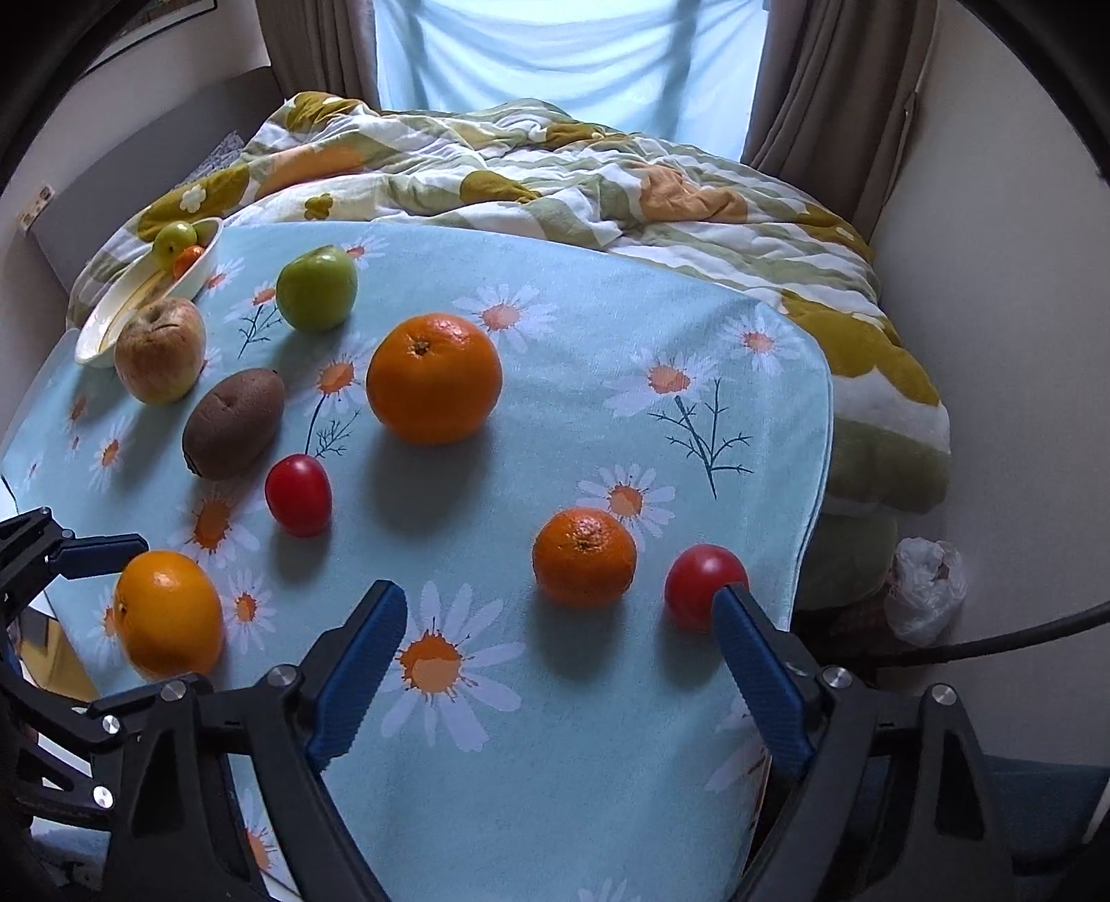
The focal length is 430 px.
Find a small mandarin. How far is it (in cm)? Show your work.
Pixel: (585, 556)
Edge pixels: (532, 557), (637, 557)
Apparent size = 637 − 532 = 105 px
Actual size ≈ 3.5 cm
Depth = focal length × actual size / apparent size = 430 × 3.5 / 105 = 14.3 cm
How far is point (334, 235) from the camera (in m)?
0.282
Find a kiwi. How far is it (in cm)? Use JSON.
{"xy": [233, 424], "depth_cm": 15.4}
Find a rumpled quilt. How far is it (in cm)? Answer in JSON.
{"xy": [556, 174], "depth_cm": 71.5}
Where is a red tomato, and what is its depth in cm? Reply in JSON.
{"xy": [701, 580], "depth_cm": 13.9}
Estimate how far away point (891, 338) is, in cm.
38.9
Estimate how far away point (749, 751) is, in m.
0.126
